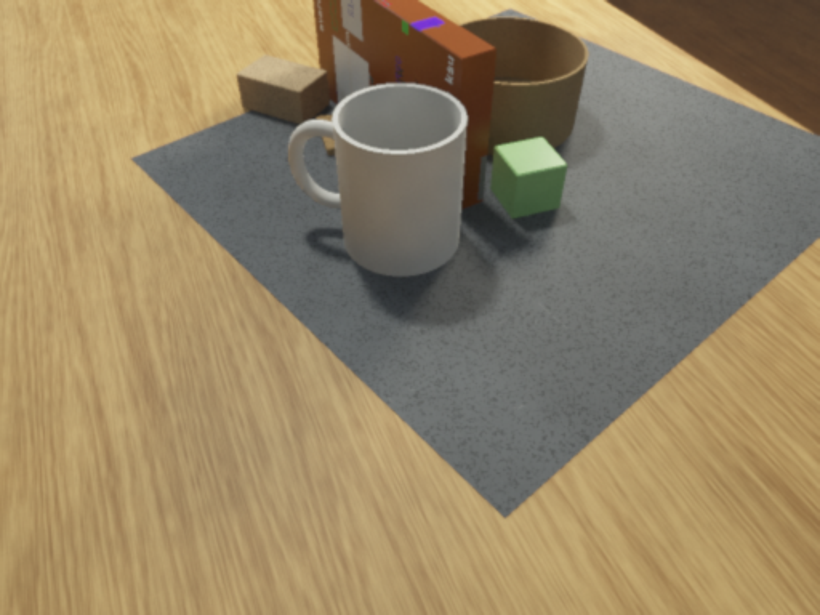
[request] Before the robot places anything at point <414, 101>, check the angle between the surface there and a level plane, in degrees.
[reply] ~90°
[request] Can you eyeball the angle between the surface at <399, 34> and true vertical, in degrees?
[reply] ~0°
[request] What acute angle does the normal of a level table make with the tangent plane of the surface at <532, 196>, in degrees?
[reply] ~0°
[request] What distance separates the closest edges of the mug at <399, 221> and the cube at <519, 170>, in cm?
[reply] ~4.1 centimetres
